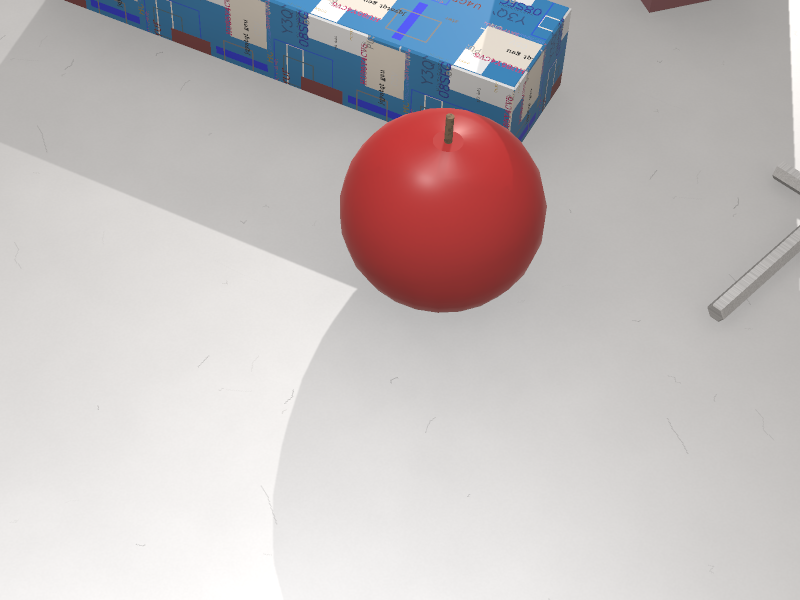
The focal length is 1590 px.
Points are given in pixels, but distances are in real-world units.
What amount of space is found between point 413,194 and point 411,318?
0.179 feet

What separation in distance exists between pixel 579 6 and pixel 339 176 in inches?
5.19

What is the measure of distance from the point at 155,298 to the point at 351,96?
4.34 inches

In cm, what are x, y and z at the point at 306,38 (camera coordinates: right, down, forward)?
(-3.3, -9.2, 56.0)

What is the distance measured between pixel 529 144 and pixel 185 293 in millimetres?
137

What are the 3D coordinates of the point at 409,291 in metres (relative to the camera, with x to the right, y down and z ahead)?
(0.003, -0.003, 0.485)

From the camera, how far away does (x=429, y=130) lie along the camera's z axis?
483 mm

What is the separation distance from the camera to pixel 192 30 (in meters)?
0.58

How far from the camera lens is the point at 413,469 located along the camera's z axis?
18.66 inches

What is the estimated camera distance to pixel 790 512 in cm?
46.9

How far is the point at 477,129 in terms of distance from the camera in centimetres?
48.5

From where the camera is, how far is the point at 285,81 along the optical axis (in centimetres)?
58.1

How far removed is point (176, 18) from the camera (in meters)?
0.58

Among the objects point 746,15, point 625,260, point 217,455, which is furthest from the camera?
point 746,15

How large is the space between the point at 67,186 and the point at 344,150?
0.10 meters

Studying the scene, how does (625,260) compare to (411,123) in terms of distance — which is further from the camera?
(625,260)

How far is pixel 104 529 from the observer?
1.499 feet

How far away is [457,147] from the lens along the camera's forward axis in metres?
0.48

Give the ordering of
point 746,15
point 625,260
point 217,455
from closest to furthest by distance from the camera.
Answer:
point 217,455
point 625,260
point 746,15

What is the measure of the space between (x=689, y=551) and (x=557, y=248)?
12.1 centimetres

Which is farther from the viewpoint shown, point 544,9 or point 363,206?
point 544,9

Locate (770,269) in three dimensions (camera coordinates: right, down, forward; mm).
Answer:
(122, -10, 524)
